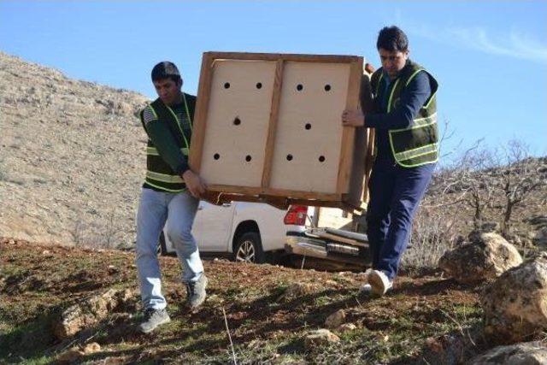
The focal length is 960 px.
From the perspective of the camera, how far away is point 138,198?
108ft

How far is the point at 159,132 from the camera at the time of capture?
276 inches

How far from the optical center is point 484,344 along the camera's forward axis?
5625 millimetres

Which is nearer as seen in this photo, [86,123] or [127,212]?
[127,212]

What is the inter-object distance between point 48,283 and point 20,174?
23.0 m

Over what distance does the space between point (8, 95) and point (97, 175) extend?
10572 millimetres

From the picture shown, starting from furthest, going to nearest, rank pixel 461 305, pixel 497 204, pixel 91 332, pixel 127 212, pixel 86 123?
pixel 86 123, pixel 127 212, pixel 497 204, pixel 91 332, pixel 461 305

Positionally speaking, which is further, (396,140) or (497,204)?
(497,204)

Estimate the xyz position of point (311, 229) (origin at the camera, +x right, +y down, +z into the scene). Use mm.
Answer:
(465, 575, 11734)

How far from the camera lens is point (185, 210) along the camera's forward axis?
703cm

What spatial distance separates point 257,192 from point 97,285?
9.28 feet

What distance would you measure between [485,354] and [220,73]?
2.90 metres

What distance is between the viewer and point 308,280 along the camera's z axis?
7703 millimetres

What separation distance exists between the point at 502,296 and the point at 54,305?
14.9ft

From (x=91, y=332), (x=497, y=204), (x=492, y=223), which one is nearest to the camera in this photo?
(x=91, y=332)

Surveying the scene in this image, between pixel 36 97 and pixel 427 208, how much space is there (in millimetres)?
32659

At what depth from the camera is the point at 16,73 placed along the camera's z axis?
48000 millimetres

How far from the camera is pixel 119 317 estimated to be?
7.71m

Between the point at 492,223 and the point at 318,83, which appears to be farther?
the point at 492,223

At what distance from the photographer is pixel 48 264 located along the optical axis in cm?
1035

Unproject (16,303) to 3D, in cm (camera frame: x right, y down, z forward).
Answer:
(-243, 114, 906)

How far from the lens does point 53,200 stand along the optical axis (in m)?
29.7

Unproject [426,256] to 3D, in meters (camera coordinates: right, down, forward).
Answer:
(1.80, 0.87, 11.24)
